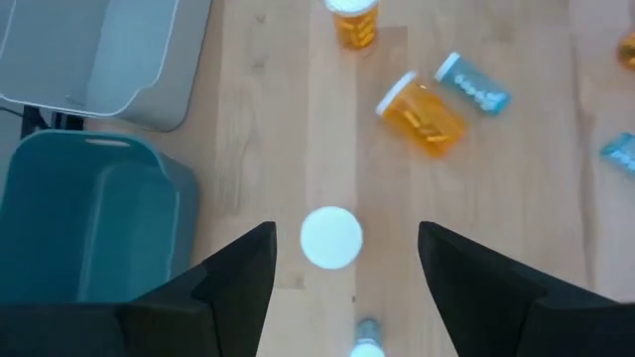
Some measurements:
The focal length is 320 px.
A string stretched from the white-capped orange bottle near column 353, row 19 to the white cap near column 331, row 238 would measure seventeen centimetres.
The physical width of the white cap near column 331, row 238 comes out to four centimetres.
